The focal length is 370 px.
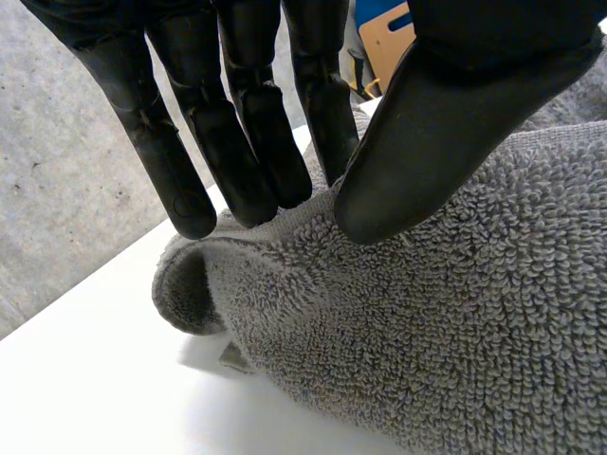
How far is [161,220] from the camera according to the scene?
2.120 feet

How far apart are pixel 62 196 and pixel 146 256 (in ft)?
0.525

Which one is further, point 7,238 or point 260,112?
point 7,238

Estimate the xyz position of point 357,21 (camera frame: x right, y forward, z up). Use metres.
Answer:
(0.166, 1.167, 0.662)

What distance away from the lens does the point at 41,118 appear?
1.713ft

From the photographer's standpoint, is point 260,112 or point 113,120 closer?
point 260,112

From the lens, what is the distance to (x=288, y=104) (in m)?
0.940

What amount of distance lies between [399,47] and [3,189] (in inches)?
42.49

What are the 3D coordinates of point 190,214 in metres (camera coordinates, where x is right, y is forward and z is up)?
(-0.038, 0.124, 0.005)

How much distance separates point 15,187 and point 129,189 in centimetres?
15.3

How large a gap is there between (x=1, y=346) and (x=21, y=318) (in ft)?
0.161

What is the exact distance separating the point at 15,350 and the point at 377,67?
1.142m

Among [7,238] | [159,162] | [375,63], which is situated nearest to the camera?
[159,162]

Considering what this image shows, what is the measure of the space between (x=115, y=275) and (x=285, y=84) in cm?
65.4

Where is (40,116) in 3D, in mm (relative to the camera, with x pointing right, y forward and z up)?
(-373, 521, 162)

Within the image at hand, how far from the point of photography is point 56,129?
0.535 metres

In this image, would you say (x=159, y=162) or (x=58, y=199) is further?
(x=58, y=199)

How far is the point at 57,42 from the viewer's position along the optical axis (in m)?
0.548

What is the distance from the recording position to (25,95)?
51.0 cm

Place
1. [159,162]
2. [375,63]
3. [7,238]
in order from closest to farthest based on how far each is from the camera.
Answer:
[159,162]
[7,238]
[375,63]

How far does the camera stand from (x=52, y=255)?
516mm

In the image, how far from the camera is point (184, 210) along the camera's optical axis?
12.3 cm

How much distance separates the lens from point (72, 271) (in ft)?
1.746
